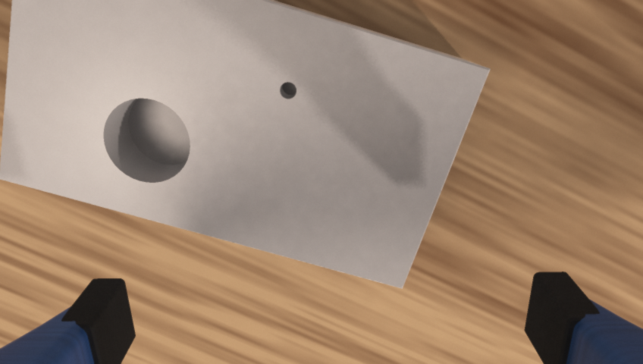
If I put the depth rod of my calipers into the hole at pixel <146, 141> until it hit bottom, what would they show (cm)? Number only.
1.9
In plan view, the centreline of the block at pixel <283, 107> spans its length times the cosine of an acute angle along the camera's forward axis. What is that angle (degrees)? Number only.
78
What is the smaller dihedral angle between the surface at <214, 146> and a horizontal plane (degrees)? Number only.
0
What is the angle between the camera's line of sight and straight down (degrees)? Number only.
19
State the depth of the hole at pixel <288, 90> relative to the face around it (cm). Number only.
0.7
